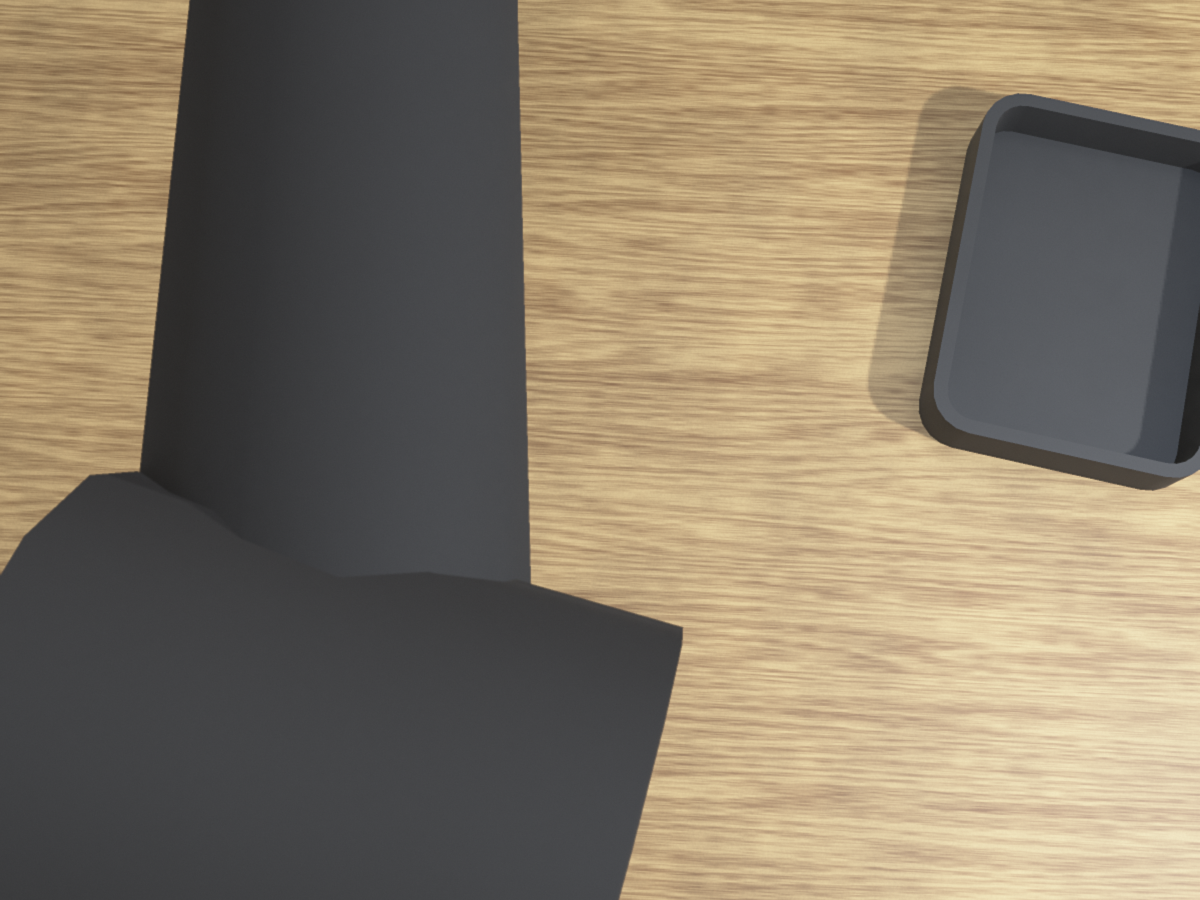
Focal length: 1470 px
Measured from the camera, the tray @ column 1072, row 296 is 639 mm away.
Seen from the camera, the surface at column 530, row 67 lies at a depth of 664 mm.
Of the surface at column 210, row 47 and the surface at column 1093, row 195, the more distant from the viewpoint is the surface at column 1093, row 195.
